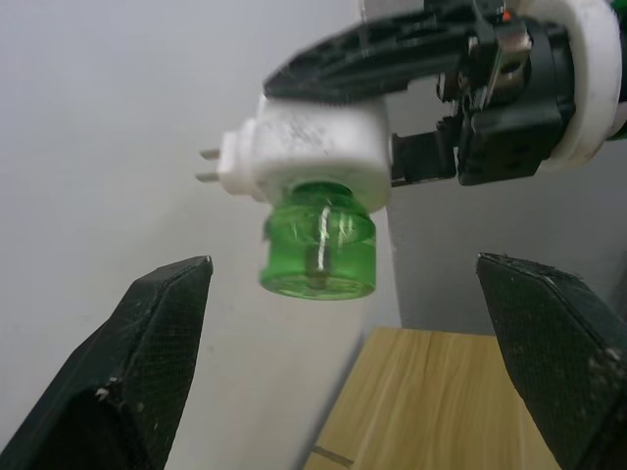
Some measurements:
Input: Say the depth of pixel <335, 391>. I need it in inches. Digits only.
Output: 18.2
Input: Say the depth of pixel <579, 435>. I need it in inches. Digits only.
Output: 2.5
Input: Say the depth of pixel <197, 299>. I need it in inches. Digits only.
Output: 3.6
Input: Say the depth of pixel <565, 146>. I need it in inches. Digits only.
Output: 5.0
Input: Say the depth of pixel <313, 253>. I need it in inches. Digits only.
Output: 4.4
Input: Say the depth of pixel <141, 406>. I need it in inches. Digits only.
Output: 2.4
